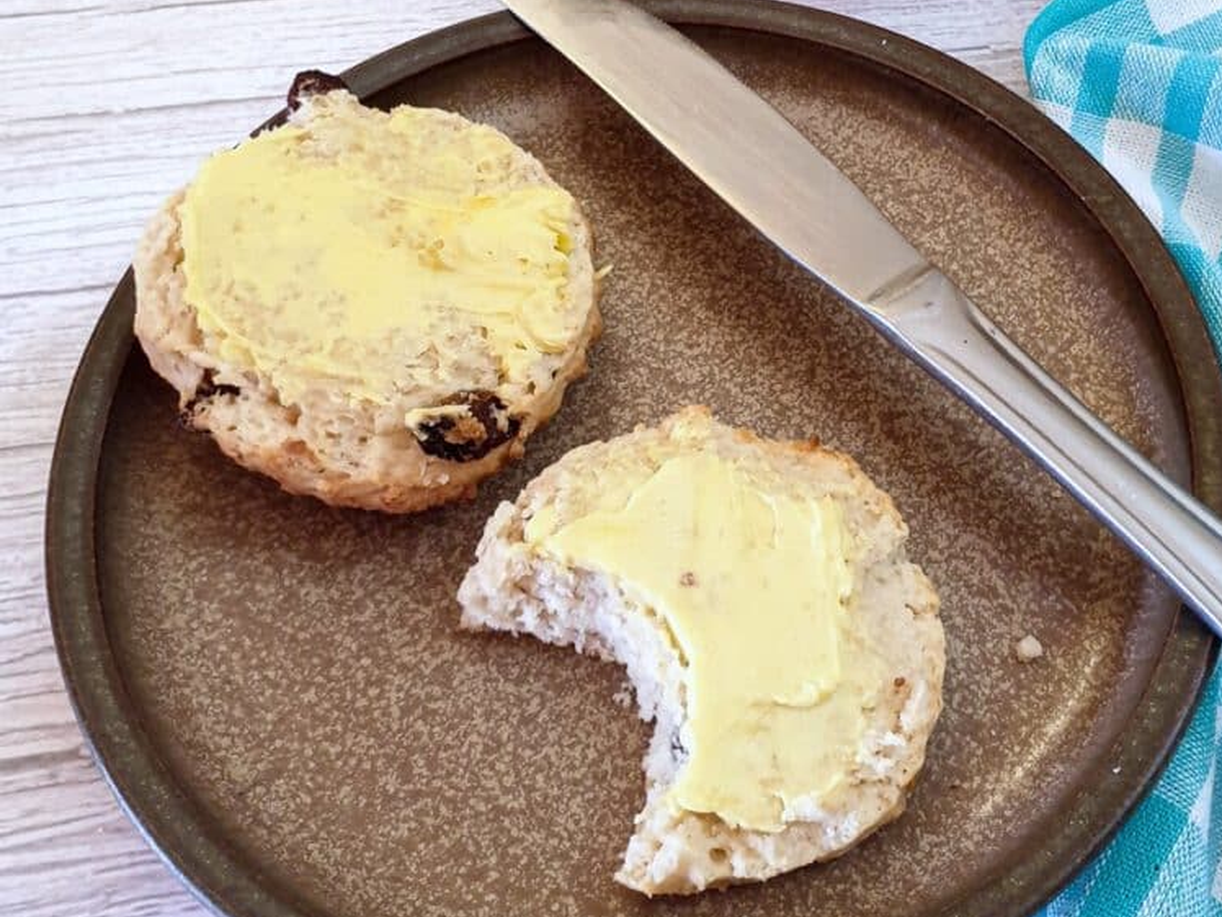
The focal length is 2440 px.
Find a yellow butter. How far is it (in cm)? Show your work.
Position in the image: (373, 254)
Edges: (183, 250), (567, 259)
Size in pixels = √((567 − 183)² + (259 − 250)²) = 384 px
Real size ≈ 5.4 cm
Distance from the camera = focal length × real size / size in pixels = 2440 × 5.4 / 384 = 34.3 cm
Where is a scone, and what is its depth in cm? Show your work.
Position in the image: (731, 636)
Edges: (590, 445), (871, 831)
Size in pixels = √((871 − 590)² + (831 − 445)²) = 477 px
Real size ≈ 6.1 cm
Distance from the camera = focal length × real size / size in pixels = 2440 × 6.1 / 477 = 31.2 cm
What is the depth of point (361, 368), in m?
0.332
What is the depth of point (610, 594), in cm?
31.7
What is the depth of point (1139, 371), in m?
0.354
